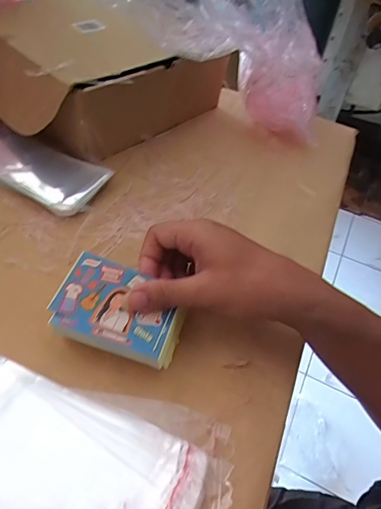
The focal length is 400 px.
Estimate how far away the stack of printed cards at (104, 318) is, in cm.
33.3
